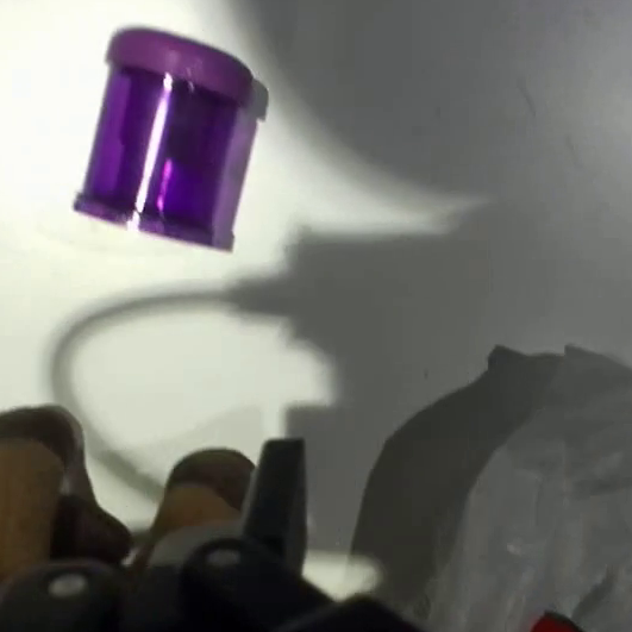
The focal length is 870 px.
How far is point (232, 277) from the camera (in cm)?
31.4
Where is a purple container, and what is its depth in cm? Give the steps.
Position in the image: (168, 150)
Edges: (148, 232), (196, 42)
Size in pixels = sqrt((196 - 148)**2 + (232 - 42)**2) = 196 px
Actual size ~ 5.8 cm
Depth = focal length * actual size / size in pixels = 870 * 5.8 / 196 = 25.7 cm
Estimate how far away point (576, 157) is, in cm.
32.1
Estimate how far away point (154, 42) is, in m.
0.256
